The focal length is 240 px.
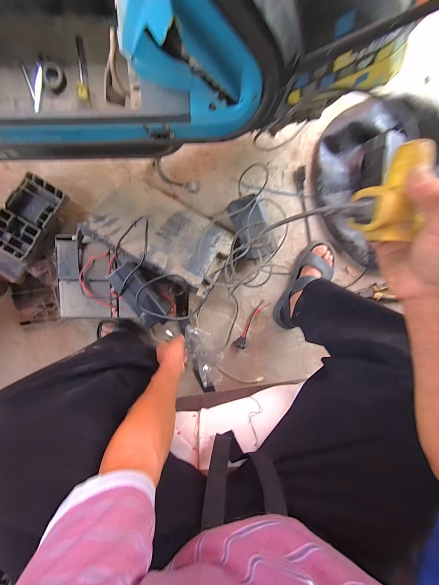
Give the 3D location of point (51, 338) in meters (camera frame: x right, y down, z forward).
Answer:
(-0.516, 0.142, 0.749)

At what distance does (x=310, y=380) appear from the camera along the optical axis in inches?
20.01

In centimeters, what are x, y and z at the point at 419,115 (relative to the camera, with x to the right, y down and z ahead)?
(55.8, -49.3, 67.9)

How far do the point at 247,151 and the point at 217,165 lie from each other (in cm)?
9.9

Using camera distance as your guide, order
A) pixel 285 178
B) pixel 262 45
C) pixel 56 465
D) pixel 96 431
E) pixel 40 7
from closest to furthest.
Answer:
1. pixel 262 45
2. pixel 56 465
3. pixel 96 431
4. pixel 40 7
5. pixel 285 178

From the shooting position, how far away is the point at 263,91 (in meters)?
0.376

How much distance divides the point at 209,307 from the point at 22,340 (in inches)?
22.84

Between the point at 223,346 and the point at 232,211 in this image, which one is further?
the point at 223,346

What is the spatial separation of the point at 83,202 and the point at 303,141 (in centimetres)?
67.9

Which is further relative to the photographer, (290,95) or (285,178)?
(285,178)

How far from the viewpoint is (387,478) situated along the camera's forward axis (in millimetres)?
310

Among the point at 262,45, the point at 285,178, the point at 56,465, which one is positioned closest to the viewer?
the point at 262,45

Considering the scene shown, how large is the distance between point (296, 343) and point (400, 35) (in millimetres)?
702

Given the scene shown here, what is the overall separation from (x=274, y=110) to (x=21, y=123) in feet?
1.449

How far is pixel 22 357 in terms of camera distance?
2.454ft

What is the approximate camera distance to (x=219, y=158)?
711mm

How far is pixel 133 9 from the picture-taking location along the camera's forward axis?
31.5cm

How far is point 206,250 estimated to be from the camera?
0.652m

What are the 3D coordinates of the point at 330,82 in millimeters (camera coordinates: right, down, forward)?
(190, -359, 415)

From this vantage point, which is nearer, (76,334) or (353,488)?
(353,488)

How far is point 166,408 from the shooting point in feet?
1.474

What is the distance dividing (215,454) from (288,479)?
11.9 cm

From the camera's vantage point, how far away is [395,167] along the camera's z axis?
0.229 m
